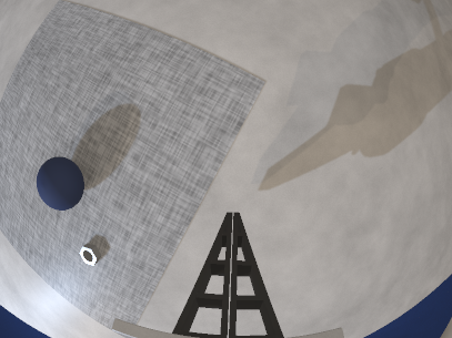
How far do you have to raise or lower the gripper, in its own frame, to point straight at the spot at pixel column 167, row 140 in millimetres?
About 37 millimetres up.
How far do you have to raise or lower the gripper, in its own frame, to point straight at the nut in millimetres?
About 44 millimetres down.
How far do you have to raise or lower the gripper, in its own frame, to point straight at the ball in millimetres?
About 30 millimetres up.
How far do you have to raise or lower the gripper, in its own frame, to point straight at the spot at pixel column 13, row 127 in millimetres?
About 56 millimetres up.
